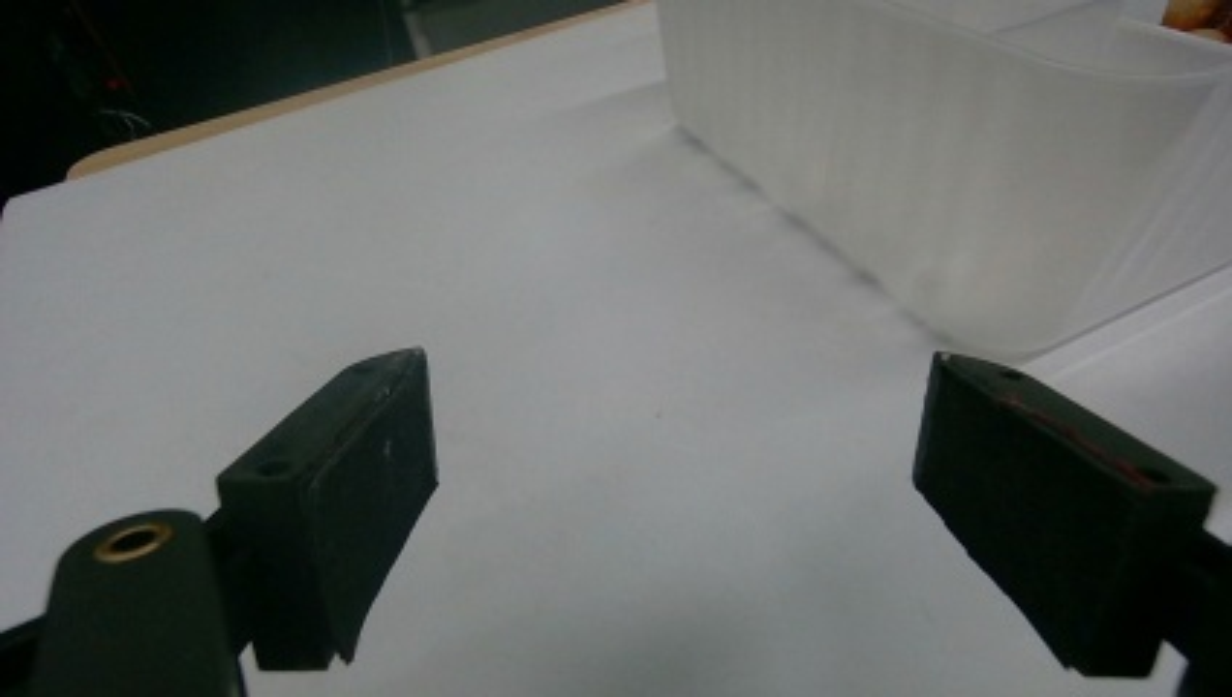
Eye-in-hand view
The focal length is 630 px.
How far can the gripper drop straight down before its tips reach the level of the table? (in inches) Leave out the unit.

2.7

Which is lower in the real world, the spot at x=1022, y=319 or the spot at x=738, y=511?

spot at x=738, y=511

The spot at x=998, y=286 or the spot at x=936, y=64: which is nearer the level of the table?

spot at x=998, y=286

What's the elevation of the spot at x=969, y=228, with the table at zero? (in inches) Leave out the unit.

1.8

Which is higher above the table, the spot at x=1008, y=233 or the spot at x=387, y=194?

spot at x=1008, y=233

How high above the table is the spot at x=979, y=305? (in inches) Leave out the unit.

0.9

